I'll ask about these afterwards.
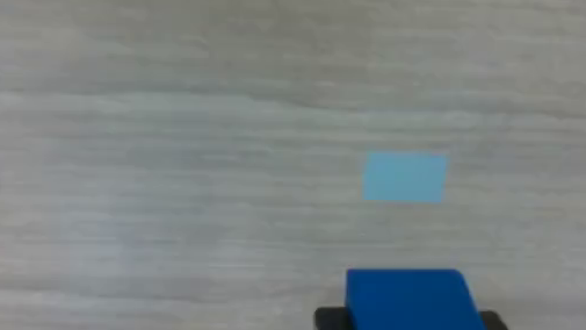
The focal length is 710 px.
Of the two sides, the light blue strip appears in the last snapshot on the right.
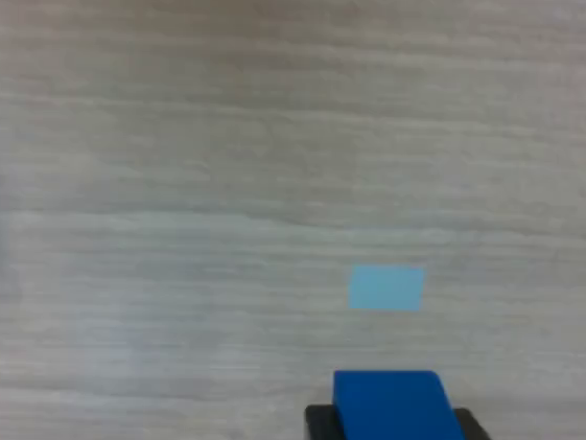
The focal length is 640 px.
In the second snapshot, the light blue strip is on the right.
